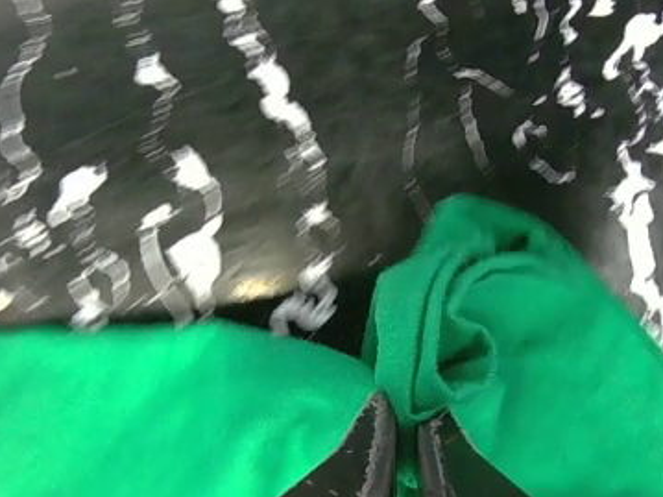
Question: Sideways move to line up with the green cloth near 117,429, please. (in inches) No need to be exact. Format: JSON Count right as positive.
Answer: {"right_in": -4}

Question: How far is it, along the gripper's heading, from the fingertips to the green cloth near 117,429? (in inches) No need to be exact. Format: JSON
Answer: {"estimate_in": 2}

